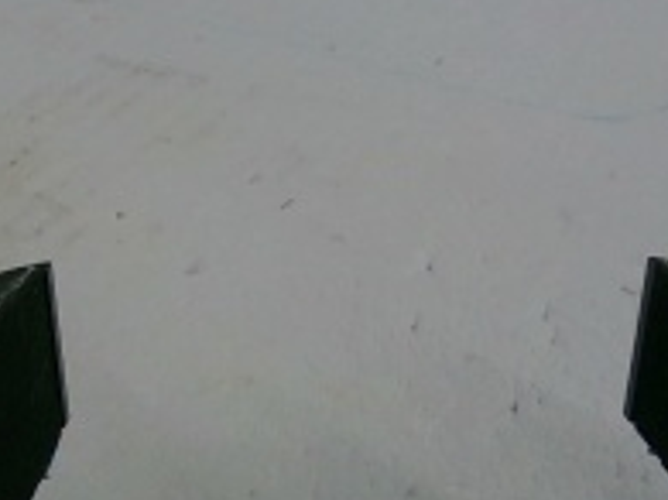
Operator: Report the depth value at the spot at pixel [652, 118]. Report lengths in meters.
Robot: 0.221
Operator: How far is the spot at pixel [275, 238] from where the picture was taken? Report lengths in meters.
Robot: 0.185
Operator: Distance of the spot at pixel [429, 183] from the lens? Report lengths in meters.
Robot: 0.200
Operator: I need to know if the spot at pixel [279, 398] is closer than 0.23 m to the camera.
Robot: yes
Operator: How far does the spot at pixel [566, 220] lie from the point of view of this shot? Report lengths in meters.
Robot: 0.188
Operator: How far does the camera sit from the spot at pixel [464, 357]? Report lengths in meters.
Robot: 0.156
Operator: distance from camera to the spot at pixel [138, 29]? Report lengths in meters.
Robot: 0.276
